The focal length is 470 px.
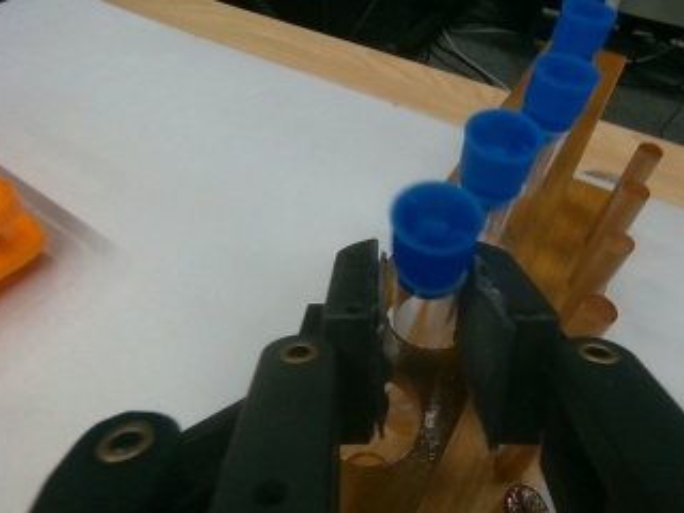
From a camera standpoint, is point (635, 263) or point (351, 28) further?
point (351, 28)

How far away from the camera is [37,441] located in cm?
18.6

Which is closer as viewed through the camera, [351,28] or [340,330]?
[340,330]

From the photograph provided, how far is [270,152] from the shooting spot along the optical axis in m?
0.297

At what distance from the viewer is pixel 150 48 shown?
1.294 feet

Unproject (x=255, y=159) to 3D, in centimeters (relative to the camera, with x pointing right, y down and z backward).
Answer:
(-5.3, -6.1, -29.4)

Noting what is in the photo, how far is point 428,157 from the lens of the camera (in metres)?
0.289

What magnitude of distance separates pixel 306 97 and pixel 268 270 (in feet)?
0.524

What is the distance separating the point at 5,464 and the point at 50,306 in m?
0.072

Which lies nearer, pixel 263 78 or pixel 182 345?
pixel 182 345

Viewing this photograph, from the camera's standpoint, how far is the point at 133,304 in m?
0.226

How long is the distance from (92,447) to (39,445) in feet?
0.538

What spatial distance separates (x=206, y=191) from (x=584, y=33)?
0.210 meters

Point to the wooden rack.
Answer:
[550, 214]

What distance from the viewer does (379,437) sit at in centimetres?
8.3

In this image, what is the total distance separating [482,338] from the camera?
7.8 centimetres

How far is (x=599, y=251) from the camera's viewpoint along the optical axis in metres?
0.151

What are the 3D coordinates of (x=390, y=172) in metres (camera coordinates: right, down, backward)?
(0.030, -0.051, -0.281)
